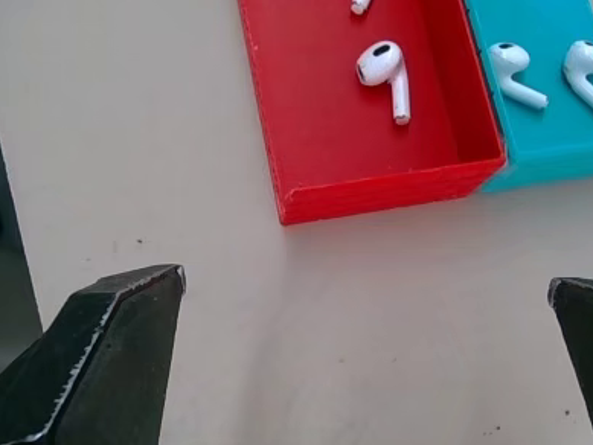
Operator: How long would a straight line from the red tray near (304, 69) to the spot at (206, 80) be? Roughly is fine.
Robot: 4cm
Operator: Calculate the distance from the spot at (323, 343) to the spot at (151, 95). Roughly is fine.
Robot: 11cm
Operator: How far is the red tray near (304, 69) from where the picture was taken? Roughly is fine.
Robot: 23cm
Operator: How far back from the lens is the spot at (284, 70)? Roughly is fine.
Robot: 23cm
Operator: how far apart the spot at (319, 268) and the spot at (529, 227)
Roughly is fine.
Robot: 8cm
